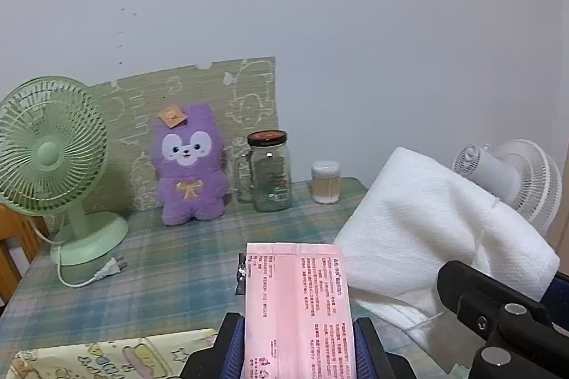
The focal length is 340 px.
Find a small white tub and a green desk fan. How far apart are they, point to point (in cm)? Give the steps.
Small white tub: pixel (326, 182), depth ≈ 61.9 cm
Green desk fan: pixel (45, 160), depth ≈ 36.7 cm
Difference in the image plane ≈ 40.8 cm
Depth difference = 61.9 - 36.7 = 25.2 cm
Straight-line distance = sqrt(difference in the image plane^2 + depth difference^2) = sqrt(40.8^2 + 25.2^2) = 48.0 cm
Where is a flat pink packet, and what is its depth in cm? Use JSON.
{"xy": [300, 346], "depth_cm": 10.9}
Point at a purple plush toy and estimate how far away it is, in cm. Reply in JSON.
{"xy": [189, 165], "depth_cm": 55.9}
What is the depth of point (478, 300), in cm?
9.2
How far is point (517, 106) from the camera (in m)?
0.792
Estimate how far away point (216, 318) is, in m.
0.390
